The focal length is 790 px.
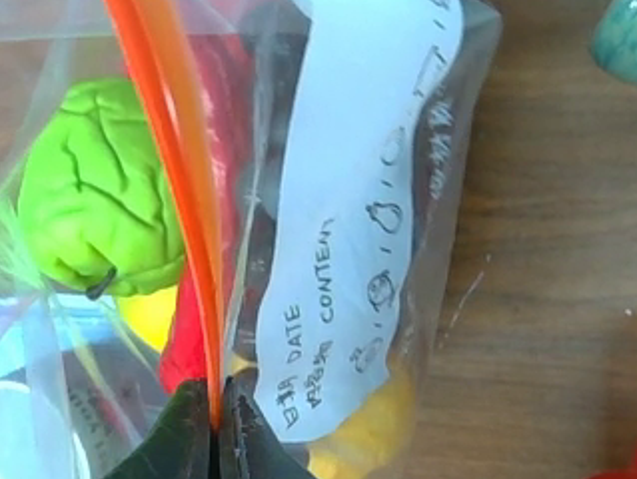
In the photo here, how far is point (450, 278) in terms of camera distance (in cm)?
31.9

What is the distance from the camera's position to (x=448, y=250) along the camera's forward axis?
30.8 cm

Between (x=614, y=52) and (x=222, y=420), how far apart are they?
150 millimetres

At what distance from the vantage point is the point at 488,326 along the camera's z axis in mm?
318

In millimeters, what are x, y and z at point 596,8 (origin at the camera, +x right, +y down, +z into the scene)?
(90, -75, 275)

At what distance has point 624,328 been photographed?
29.6 centimetres

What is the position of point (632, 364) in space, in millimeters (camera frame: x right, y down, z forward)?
(114, 46, 298)

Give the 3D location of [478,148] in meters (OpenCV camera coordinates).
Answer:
(0.058, -0.033, 0.302)

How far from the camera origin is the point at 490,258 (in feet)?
1.019

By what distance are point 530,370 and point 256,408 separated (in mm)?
214

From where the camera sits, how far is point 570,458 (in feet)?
1.039

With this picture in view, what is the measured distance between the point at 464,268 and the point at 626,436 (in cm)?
8.7

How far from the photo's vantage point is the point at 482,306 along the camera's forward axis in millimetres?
316

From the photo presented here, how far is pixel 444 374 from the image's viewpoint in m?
0.331

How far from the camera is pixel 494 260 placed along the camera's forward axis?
31.0cm
